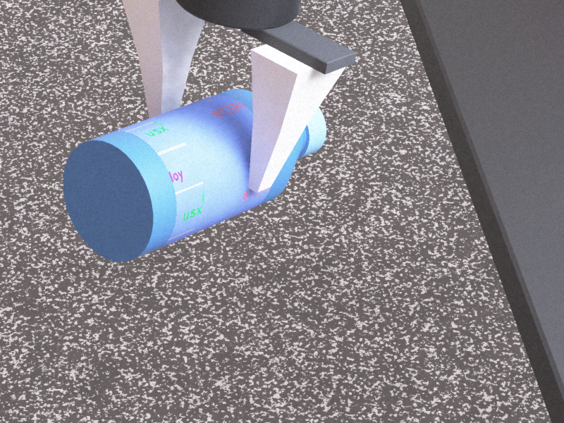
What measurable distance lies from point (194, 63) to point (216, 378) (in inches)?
26.41

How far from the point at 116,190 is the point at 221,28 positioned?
2.098 meters

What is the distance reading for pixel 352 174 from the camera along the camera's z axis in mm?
2711

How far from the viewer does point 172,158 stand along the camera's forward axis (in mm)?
913

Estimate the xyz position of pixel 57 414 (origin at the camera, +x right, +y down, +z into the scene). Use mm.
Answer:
(-256, 231, 2331)

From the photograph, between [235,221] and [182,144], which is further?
[235,221]

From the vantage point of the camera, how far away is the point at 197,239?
2.593 m

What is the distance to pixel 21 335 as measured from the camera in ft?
7.999

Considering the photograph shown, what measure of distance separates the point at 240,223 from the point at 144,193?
1722 millimetres

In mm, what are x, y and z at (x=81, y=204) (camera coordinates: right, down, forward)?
(-91, -3, 930)

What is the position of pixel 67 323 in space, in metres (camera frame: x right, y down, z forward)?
(-0.258, 0.135, 2.457)

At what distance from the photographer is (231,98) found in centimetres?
96.4

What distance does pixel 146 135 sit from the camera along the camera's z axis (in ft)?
3.011

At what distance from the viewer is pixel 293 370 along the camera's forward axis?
2398 millimetres

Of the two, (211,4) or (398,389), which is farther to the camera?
(398,389)

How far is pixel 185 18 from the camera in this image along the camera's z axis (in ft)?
3.122

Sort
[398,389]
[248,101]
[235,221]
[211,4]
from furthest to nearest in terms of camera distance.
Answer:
[235,221] → [398,389] → [248,101] → [211,4]

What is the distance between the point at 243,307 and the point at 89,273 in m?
0.202

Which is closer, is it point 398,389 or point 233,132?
point 233,132

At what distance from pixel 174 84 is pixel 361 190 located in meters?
1.722

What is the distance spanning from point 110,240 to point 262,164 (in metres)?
0.078

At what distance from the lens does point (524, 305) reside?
103.6cm

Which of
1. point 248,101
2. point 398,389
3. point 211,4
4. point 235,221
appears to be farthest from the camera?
point 235,221
